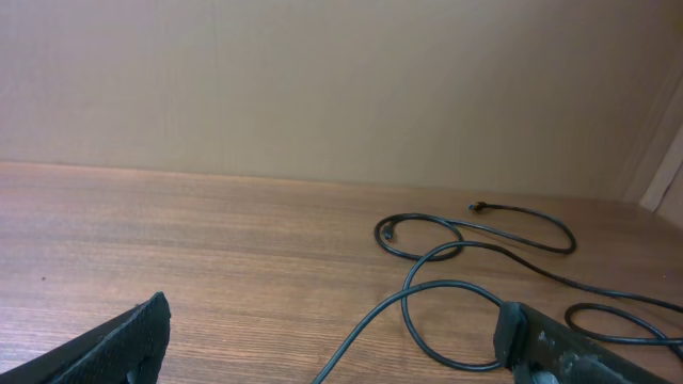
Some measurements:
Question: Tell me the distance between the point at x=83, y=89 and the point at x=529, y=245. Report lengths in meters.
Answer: 0.760 m

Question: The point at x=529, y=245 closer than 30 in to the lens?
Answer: Yes

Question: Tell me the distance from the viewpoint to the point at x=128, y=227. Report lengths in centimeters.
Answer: 46.8 cm

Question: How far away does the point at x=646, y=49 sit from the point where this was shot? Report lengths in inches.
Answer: 20.7 in

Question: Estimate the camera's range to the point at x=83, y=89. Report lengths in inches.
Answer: 23.3 in

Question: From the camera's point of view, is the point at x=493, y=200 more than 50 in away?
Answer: No

